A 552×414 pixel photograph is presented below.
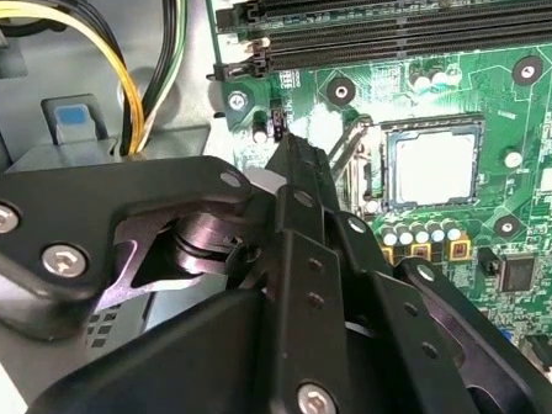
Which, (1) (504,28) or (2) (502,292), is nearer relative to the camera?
(1) (504,28)

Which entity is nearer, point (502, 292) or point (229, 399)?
point (229, 399)

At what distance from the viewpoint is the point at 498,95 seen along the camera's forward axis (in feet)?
0.670

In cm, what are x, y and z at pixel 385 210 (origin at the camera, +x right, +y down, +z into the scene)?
(5.1, 0.1, 23.0)

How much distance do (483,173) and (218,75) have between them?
12.7 cm

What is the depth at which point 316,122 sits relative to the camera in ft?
0.694

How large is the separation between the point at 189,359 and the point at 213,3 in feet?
0.495

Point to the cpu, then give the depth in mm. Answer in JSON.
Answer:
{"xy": [431, 164], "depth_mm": 213}

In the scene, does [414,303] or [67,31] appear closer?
[414,303]

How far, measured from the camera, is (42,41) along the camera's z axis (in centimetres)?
20.5

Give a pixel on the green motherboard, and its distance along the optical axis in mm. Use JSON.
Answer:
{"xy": [511, 91], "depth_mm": 203}

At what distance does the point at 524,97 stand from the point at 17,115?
22.4 centimetres

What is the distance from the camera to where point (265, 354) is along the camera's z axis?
0.237ft

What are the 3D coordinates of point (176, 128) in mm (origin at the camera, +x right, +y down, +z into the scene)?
(-46, -36, 223)

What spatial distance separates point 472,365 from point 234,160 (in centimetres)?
14.4

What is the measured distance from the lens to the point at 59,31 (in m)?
0.202

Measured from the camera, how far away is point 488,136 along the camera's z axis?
214 mm

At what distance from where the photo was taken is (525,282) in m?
0.250

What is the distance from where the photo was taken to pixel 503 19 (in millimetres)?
185
